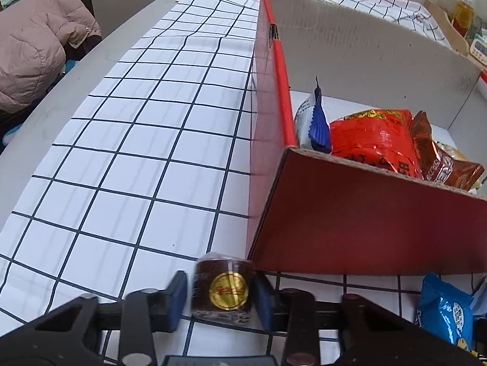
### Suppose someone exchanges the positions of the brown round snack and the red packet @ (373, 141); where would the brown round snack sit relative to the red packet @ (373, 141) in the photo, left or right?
right

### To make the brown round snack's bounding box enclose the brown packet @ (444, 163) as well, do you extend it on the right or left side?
right

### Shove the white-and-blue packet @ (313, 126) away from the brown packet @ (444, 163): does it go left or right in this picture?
left

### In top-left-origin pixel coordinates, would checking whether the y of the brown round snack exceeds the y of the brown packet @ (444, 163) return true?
yes

